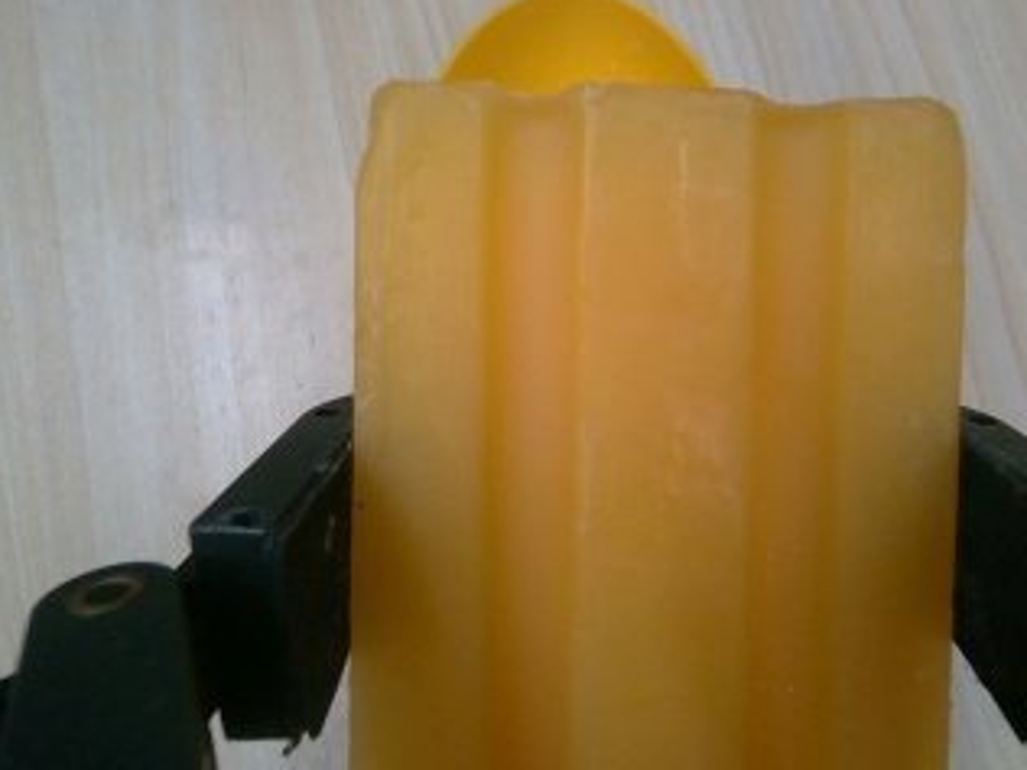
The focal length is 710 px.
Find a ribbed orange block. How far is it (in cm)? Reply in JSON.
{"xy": [661, 294], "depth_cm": 7.4}
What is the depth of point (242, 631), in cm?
6.6
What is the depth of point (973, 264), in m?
0.213
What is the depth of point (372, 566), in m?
0.077
